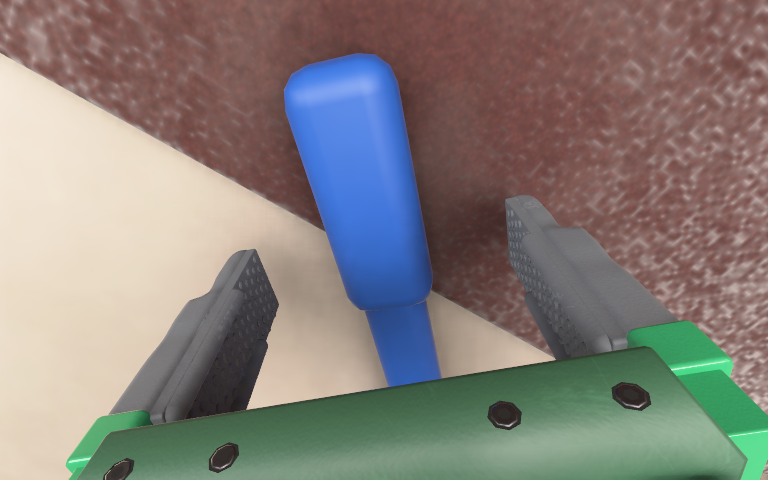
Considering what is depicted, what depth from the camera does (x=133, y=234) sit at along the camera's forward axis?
0.587 ft

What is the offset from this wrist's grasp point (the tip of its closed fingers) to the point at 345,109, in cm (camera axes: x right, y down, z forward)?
(-1.2, -4.5, -3.5)

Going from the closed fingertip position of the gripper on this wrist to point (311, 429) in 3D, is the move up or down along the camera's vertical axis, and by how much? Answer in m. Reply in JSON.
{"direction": "down", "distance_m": 0.024}

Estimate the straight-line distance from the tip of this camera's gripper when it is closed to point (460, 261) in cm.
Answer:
4.2

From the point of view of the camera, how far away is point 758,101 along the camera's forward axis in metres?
0.146

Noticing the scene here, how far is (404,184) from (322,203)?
30 millimetres

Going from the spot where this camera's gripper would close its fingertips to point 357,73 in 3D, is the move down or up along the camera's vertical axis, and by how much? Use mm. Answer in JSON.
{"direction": "up", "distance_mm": 55}

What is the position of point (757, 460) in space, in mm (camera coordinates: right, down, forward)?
(58, 34, 60)

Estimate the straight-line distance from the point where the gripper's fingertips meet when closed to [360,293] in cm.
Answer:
1.9

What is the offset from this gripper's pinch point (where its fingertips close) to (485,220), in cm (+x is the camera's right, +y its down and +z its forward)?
(4.3, -1.4, 1.4)

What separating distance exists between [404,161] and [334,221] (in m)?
0.033

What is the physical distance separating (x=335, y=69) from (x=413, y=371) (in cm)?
13.4

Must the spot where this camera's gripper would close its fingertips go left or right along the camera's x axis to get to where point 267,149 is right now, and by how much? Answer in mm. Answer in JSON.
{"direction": "left", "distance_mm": 45}

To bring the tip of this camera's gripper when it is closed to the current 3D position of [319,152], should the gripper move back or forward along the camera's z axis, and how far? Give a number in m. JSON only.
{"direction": "back", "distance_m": 0.027}

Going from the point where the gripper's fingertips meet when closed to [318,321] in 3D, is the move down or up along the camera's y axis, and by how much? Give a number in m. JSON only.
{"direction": "down", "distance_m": 0.036}

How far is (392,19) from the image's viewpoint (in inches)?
5.20

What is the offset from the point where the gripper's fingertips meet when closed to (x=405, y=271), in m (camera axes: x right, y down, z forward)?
(0.008, 0.006, -0.003)

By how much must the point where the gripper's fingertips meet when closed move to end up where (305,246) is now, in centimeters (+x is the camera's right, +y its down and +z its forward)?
(-3.7, -0.3, 2.9)

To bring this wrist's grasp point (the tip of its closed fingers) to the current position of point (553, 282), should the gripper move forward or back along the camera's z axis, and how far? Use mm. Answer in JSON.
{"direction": "back", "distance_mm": 55}

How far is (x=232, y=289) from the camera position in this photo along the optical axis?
5.00 inches
